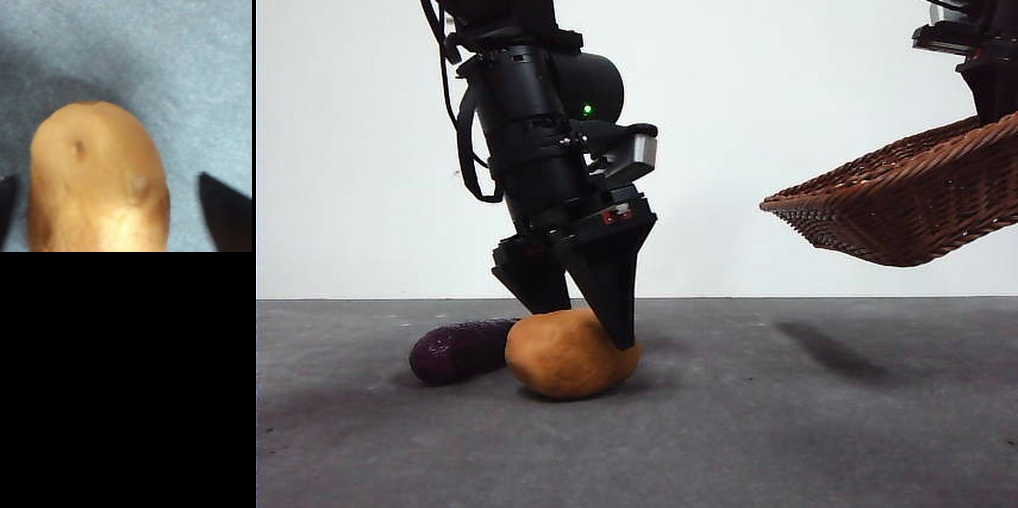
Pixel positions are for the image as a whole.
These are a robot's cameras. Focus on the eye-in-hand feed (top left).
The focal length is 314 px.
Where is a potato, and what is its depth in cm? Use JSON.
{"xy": [99, 196], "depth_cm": 10.6}
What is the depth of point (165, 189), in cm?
12.2
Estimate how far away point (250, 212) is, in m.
0.096
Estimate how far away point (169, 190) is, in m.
0.166
